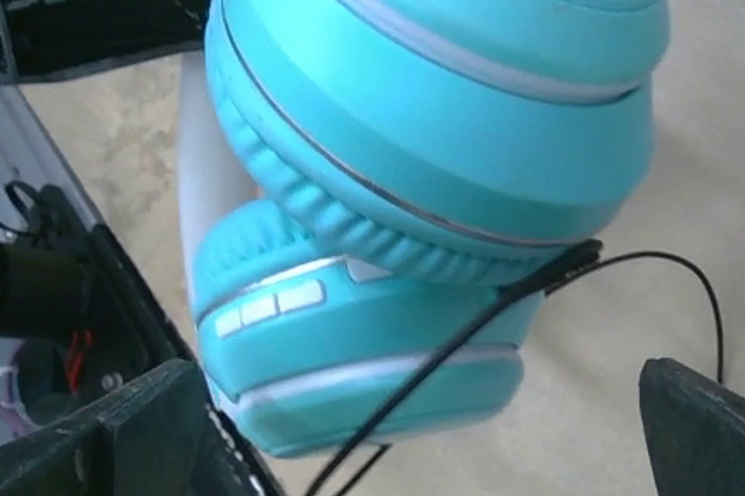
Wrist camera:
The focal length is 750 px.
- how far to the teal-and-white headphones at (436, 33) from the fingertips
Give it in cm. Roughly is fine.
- roughly 7 cm
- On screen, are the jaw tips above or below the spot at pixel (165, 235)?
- below
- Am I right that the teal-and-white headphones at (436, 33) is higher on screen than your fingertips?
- yes
